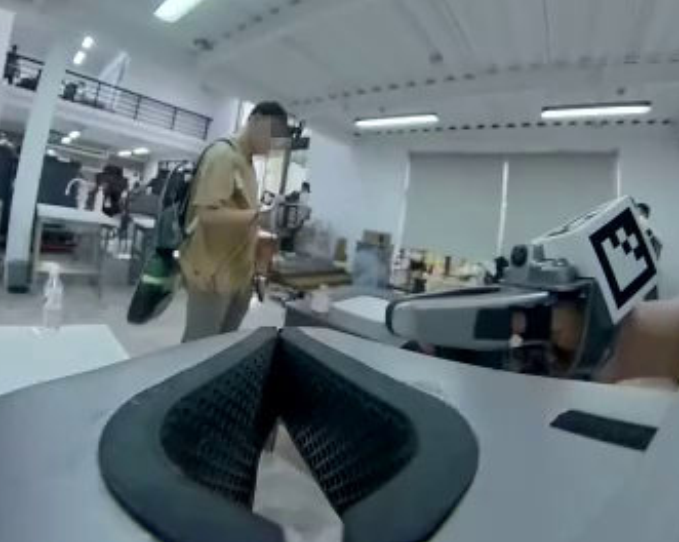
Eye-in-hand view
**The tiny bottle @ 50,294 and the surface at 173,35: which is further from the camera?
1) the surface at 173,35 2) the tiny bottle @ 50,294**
1) the surface at 173,35

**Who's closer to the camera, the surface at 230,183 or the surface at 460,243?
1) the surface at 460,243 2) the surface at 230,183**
2) the surface at 230,183

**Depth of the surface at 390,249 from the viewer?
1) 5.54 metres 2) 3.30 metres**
1) 5.54 metres

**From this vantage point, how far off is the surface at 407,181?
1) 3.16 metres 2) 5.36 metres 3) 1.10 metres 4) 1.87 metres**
2) 5.36 metres

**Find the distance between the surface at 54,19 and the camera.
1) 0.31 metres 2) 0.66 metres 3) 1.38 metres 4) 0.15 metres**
3) 1.38 metres

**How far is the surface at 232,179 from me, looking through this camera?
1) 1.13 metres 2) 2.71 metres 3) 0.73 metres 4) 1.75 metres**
1) 1.13 metres

